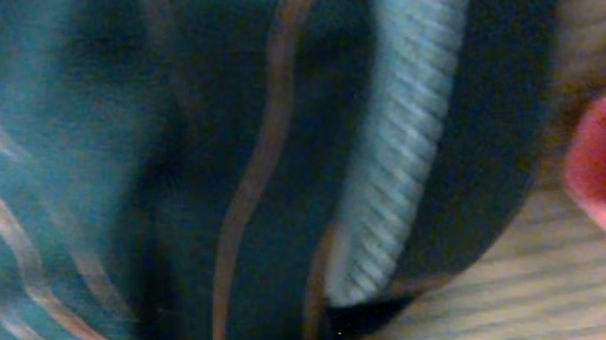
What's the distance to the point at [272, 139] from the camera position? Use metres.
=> ~0.09 m
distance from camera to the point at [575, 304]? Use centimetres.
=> ~9 cm
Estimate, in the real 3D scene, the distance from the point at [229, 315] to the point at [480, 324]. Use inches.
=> ~2 in
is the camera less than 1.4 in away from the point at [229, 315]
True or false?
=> false
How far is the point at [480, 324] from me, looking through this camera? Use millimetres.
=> ~92 mm
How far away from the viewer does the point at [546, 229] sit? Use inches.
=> ~3 in
